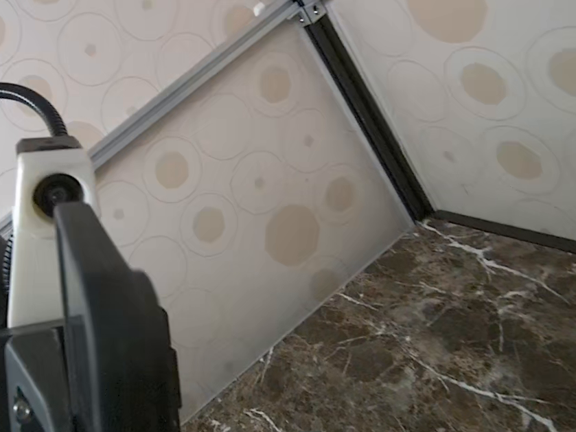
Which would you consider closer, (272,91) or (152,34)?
(152,34)

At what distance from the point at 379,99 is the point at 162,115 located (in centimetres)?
37.2

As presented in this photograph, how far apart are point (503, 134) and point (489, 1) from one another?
0.591ft

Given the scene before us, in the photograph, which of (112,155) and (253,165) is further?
(253,165)

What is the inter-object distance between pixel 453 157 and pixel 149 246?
0.493 m

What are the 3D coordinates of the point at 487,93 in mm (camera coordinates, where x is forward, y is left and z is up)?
(687, -236, 148)

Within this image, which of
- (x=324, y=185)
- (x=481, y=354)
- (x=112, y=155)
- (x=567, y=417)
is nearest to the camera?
(x=567, y=417)

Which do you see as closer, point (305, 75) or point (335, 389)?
point (335, 389)

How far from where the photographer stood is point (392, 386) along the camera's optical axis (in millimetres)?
650

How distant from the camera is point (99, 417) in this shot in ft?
0.218

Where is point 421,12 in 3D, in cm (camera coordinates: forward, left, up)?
(67.2, -16.1, 24.9)

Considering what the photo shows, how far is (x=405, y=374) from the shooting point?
0.656 m

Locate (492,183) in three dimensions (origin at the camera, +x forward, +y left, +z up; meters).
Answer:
(0.794, -0.277, 0.048)

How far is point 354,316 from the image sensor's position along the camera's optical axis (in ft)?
2.574

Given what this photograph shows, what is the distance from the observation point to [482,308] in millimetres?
688

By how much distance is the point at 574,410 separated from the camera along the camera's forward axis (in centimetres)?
54.4

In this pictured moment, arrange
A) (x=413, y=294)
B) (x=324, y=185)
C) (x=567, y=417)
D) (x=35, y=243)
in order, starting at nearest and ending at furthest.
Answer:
(x=35, y=243)
(x=567, y=417)
(x=413, y=294)
(x=324, y=185)

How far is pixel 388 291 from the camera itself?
79.3 centimetres

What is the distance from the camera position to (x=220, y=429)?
715 mm

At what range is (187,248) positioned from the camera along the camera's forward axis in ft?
2.570

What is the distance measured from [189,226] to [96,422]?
2.382 ft

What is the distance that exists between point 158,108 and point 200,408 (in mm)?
505

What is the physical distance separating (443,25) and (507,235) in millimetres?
296
